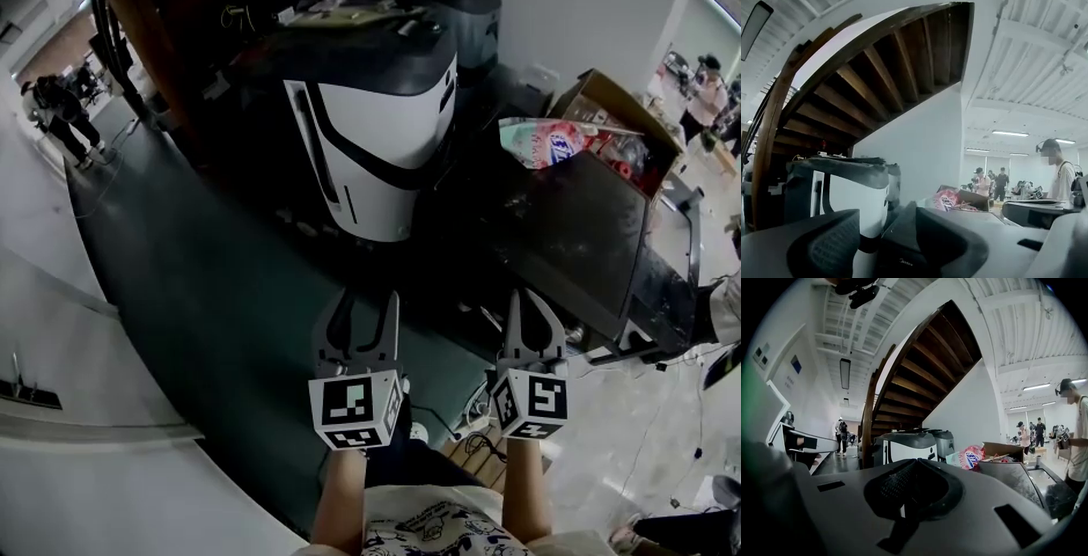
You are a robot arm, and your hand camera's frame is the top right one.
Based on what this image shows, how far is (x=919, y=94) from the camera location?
79.98 inches

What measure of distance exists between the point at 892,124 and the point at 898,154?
0.532 metres

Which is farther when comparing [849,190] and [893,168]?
[893,168]

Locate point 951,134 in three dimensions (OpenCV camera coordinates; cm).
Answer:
(59.1, -7.2, 193.7)

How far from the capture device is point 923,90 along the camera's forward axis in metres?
1.935

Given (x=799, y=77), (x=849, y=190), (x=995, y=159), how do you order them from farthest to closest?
(x=995, y=159)
(x=799, y=77)
(x=849, y=190)

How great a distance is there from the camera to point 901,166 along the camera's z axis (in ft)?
6.286

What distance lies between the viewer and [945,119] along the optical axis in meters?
1.986

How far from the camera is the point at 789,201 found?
48.1cm

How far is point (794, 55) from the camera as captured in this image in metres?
0.889

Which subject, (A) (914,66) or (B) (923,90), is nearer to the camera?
(A) (914,66)

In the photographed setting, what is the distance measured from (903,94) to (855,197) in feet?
5.236

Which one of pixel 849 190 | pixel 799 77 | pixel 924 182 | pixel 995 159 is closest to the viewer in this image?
pixel 849 190

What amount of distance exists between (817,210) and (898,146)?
1546mm

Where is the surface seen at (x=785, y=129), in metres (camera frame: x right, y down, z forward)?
(-1.463, -0.139, 0.928)

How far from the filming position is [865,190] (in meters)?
0.573

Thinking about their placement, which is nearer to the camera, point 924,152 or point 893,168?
point 893,168

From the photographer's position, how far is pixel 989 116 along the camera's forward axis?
3.314 m

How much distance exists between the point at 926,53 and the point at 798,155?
83.68 inches

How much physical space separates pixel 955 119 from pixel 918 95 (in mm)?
703

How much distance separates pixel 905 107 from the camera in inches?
79.89

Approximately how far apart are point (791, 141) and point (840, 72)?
1.191 metres

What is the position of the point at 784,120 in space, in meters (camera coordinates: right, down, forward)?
(-1.324, -0.229, 0.817)
